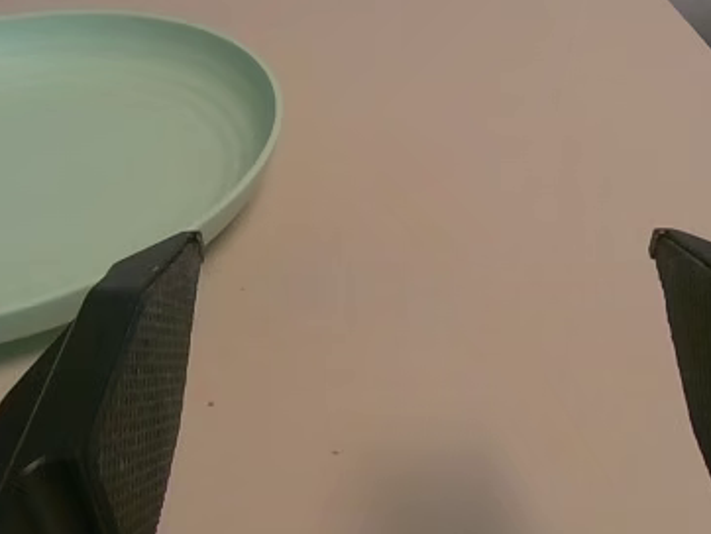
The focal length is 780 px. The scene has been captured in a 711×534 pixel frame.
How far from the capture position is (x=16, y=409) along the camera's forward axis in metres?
0.085

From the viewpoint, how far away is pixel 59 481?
80 millimetres

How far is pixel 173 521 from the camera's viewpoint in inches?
6.37

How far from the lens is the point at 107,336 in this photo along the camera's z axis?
0.093 meters

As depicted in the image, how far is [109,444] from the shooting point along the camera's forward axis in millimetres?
85

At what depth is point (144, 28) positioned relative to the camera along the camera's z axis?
0.299 metres

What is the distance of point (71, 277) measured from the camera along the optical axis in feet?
0.713

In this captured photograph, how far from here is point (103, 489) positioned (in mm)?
83

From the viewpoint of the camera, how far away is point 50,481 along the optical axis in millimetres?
79
